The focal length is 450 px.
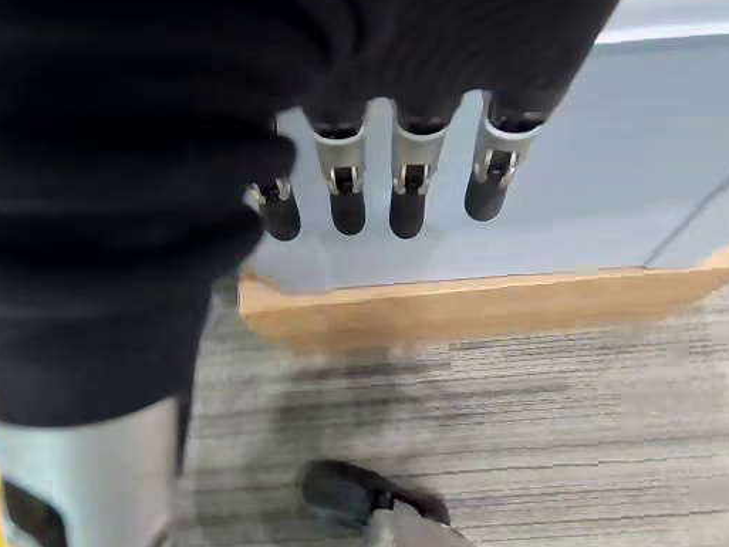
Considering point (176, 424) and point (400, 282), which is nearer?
point (176, 424)

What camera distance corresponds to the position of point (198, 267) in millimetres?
69

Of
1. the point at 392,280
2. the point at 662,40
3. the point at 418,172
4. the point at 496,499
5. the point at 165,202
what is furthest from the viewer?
the point at 496,499

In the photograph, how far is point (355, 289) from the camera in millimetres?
422

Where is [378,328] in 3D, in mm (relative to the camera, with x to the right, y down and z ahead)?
(16, 66, 526)

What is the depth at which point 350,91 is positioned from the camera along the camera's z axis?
0.09 meters

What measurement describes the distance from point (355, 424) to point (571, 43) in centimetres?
53.6

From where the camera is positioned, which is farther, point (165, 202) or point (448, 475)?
point (448, 475)

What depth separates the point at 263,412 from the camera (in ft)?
1.87

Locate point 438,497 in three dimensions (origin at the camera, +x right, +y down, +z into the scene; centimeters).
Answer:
(8.9, 27.1, 52.7)

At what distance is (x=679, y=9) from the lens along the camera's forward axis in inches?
5.14

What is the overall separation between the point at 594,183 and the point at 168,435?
0.23 metres

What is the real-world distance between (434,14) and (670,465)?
637mm

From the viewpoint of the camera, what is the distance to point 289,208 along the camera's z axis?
20.3 centimetres

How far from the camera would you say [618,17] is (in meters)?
0.13

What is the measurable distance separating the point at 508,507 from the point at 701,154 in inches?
17.85

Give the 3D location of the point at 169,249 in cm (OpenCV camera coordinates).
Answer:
(-2.9, -0.4, 6.5)

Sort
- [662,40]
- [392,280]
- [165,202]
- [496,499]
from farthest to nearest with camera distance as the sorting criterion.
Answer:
1. [496,499]
2. [392,280]
3. [662,40]
4. [165,202]

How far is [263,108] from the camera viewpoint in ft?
0.21

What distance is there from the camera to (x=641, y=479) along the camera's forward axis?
525mm

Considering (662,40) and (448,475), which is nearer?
(662,40)

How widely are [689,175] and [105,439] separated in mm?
270

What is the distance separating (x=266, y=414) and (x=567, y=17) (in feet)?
1.85
